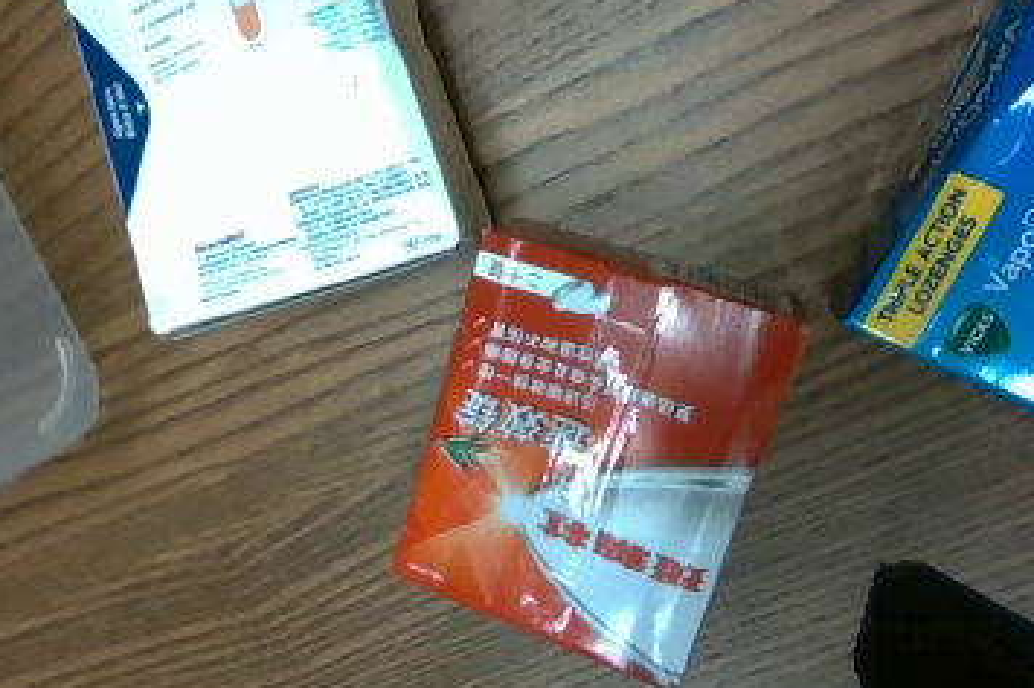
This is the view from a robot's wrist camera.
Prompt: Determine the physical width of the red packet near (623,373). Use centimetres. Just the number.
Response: 6.8

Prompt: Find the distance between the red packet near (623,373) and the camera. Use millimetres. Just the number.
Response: 202

